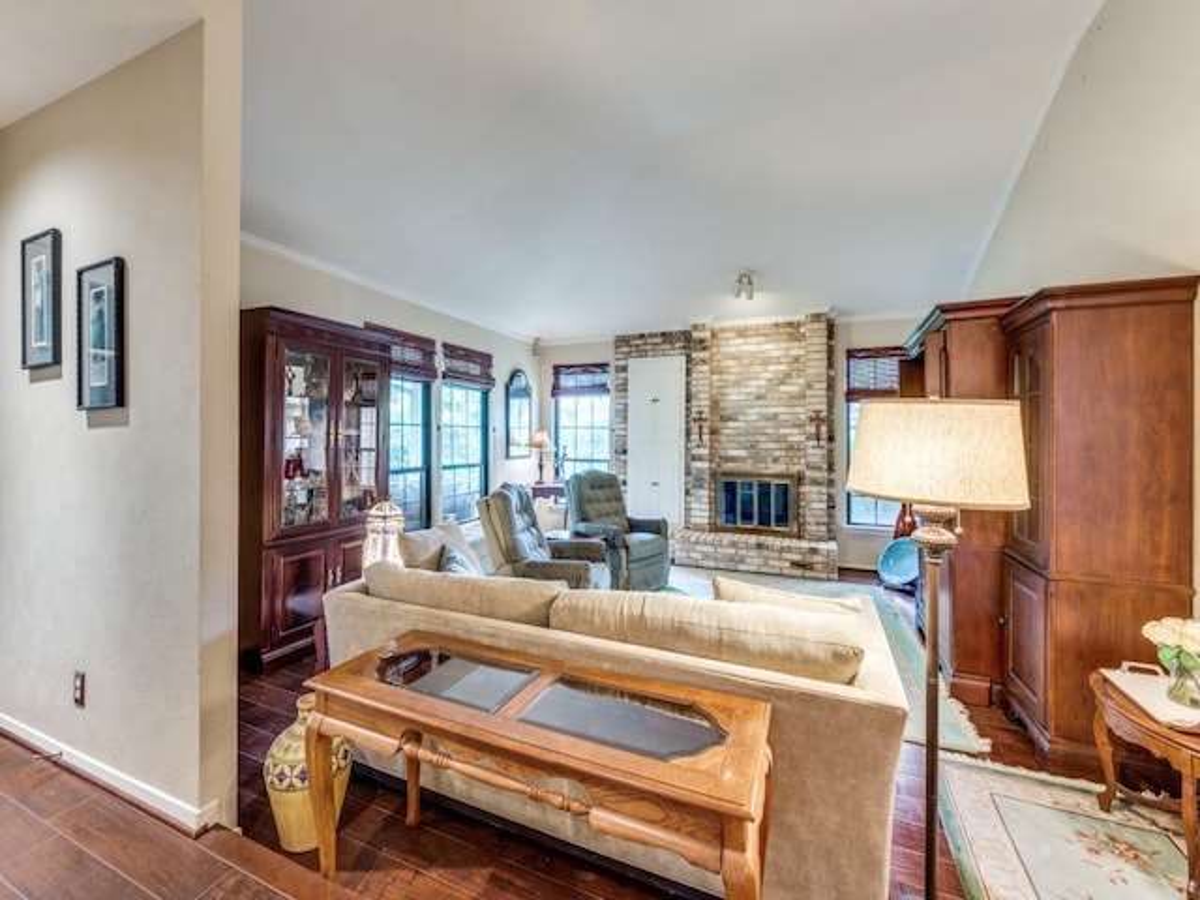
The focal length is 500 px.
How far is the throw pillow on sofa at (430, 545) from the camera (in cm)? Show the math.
Edges: (400, 554), (481, 560)
True span ≈ 38.0 cm
Span in pixels = √((481 − 400)² + (560 − 554)²) = 81 px
Depth = focal length × true span / span in pixels = 500 × 38.0 / 81 = 234.6 cm
